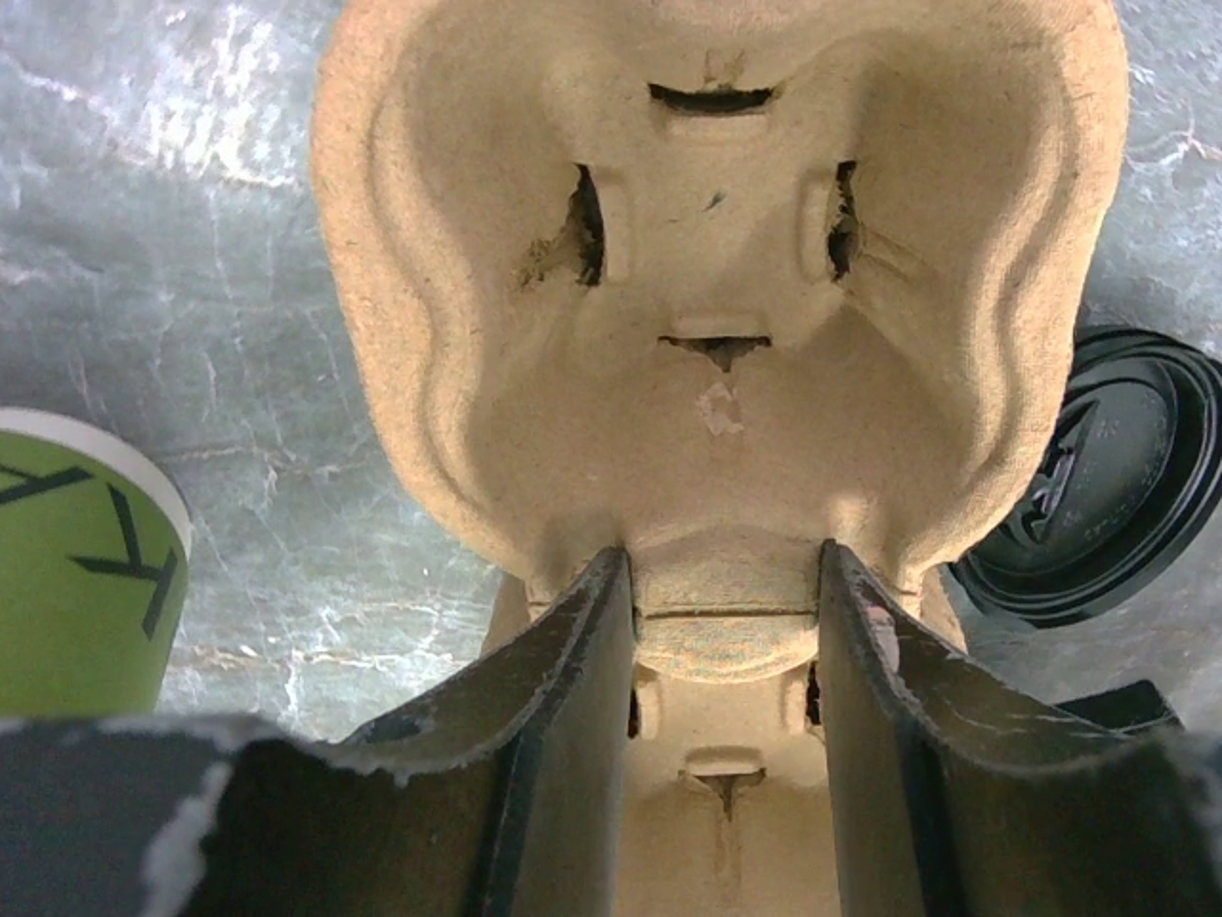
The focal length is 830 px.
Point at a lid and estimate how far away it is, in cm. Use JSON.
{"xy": [1142, 453], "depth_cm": 24.9}
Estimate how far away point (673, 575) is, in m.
0.142
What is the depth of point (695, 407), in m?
0.156
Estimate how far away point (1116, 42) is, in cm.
9.7
